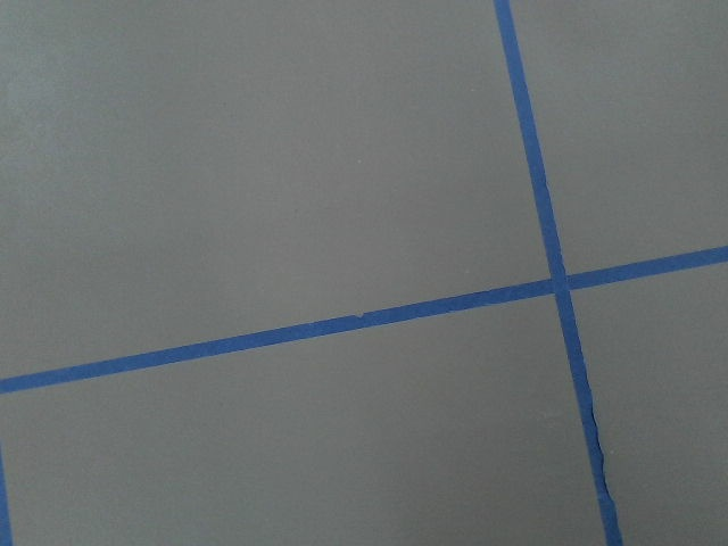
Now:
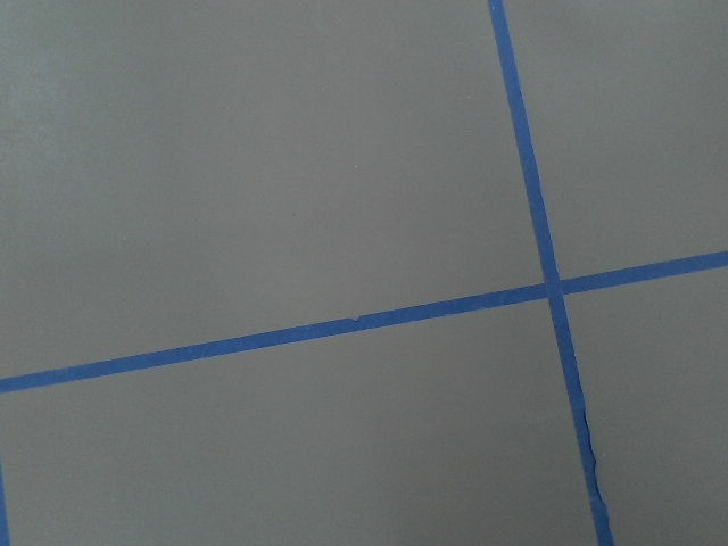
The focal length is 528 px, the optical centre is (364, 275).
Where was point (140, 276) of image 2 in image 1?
[141, 275]
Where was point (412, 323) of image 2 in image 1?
[417, 320]
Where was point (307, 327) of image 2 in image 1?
[311, 324]
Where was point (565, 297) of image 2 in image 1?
[572, 292]
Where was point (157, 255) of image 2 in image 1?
[158, 253]
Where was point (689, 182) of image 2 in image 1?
[698, 175]
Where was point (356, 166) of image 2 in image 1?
[359, 161]
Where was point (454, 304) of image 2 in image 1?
[459, 300]
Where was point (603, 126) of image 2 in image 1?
[609, 119]
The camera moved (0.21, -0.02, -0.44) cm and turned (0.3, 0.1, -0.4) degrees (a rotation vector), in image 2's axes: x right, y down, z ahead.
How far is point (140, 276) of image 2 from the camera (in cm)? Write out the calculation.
In image 1: (141, 275)
Lens distortion: small
Without the rotation = (141, 275) rotated by (-0.3, -0.1, 0.4) degrees = (140, 276)
Disparity in x = 140 - 140 = 0 px, too small to triangulate
Estimated depth ≈ 37.8 cm
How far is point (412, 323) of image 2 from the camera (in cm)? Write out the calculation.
In image 1: (417, 320)
Lens distortion: small
Without the rotation = (417, 320) rotated by (-0.3, -0.1, 0.4) degrees = (416, 323)
Disparity in x = 416 - 412 = 4 px, too small to triangulate
Estimated depth ≈ 36.2 cm
